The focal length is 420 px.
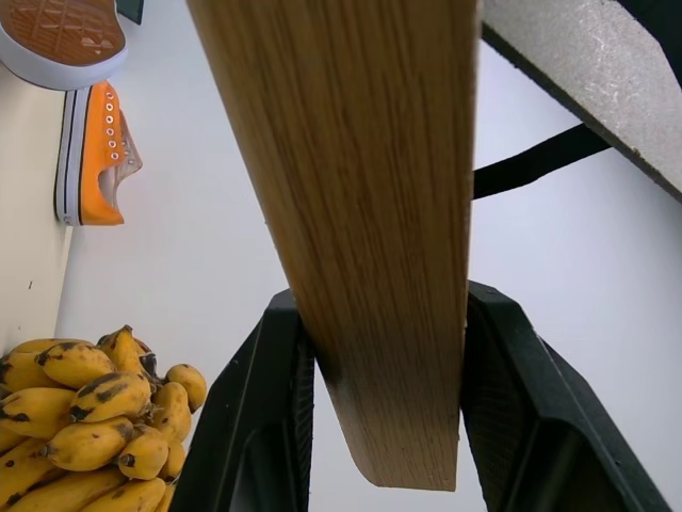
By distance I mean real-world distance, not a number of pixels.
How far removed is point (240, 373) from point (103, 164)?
56.4cm

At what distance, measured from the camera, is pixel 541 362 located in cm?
6.3

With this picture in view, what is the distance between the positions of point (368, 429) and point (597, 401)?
4.8 cm

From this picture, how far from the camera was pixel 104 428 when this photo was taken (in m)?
0.324

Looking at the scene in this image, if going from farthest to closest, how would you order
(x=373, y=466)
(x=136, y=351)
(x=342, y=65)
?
(x=136, y=351) → (x=373, y=466) → (x=342, y=65)

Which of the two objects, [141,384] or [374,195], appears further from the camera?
[141,384]

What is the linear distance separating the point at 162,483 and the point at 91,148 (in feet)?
1.315

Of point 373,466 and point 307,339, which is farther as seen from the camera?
point 373,466

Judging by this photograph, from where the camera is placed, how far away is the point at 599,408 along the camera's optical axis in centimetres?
6.0

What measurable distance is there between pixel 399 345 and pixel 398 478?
6.0cm

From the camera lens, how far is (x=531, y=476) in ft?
0.199

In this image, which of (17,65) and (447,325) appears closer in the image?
(447,325)

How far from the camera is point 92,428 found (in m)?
0.317

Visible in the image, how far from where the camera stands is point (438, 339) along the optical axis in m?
0.068

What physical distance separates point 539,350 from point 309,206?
0.043 meters

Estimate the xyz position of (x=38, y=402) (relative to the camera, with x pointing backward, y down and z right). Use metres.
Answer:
(-0.312, 0.111, -0.224)

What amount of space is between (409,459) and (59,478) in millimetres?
336

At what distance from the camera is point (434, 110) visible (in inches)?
1.99

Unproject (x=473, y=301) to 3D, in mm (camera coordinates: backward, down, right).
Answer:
(-78, 8, 26)

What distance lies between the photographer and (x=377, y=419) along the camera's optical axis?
90mm

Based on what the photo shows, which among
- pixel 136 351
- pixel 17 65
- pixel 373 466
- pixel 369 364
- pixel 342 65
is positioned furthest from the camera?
pixel 136 351

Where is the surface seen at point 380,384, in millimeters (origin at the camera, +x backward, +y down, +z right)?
(-79, 24, 9)

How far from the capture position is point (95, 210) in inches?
19.96
